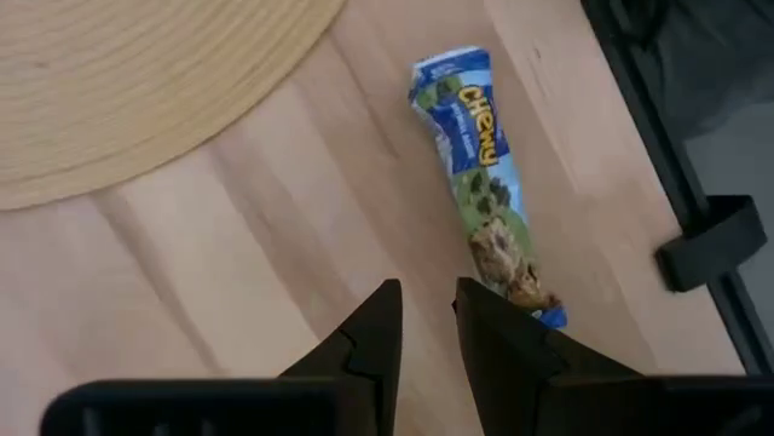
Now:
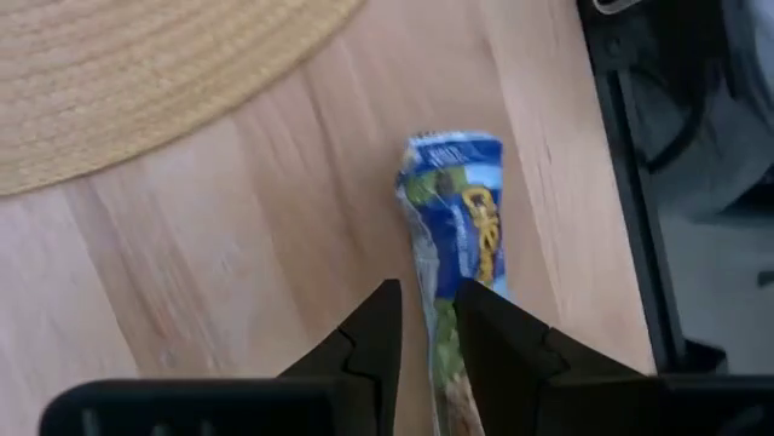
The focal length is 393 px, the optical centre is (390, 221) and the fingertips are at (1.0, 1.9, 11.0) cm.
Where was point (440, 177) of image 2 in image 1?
[440, 85]
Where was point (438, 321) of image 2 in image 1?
[458, 189]
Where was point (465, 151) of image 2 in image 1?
[458, 64]
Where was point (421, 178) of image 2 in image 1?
[426, 90]
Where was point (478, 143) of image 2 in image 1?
[468, 55]
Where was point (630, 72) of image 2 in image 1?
out of view
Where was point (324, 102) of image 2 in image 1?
[351, 57]
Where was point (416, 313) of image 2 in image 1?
[445, 190]
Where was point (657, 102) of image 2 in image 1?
out of view
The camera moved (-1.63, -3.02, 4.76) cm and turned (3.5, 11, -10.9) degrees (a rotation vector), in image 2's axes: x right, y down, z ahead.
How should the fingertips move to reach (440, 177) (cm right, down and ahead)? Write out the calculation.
In image 1: (440, 85)
Lens distortion: small
With the camera's turn undone = (440, 85) rotated by (-3.5, -11, 10.9) degrees = (386, 117)
Shift in y = 117 - 177 = -60 px
Pixels from centre = 117 - 221 = -104 px
Depth = (focal length · move down - pixels from centre · move ahead) / shift = (393 · (-3.02) - (-104) · 4.76) / (-60) = (-1186.86 - (-495.04)) / (-60) = -691.82 / (-60) = 11.5 cm
Right of the camera = (x - centre x) · depth / focal length = (440 - 390) · 11.5 / 393 = 1.5 cm
Down from the camera = (y - centre y) · depth / focal length = (177 - 221) · 11.5 / 393 = -1.3 cm
Offset = (right, down, depth) - fingertips = (1.5, -1.3, 11.5) - (1.0, 1.9, 11.0) = (0.5, -3.2, 0.5) cm
Between the fingers? no
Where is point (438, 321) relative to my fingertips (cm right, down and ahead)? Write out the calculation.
In image 1: (458, 189)
Lens distortion: small
With the camera's turn undone = (458, 189) rotated by (-3.5, -11, 10.9) degrees = (385, 219)
Shift in y = 219 - 321 = -102 px
Pixels from centre = 219 - 221 = -2 px
Depth = (focal length · move down - pixels from centre · move ahead) / shift = (393 · (-3.02) - (-2) · 4.76) / (-102) = (-1186.86 - (-9.52)) / (-102) = -1177.34 / (-102) = 11.5 cm
Right of the camera = (x - centre x) · depth / focal length = (438 - 390) · 11.5 / 393 = 1.4 cm
Down from the camera = (y - centre y) · depth / focal length = (321 - 221) · 11.5 / 393 = 2.9 cm
Offset = (right, down, depth) - fingertips = (1.4, 2.9, 11.5) - (1.0, 1.9, 11.0) = (0.4, 1.0, 0.5) cm
Between the fingers? maybe
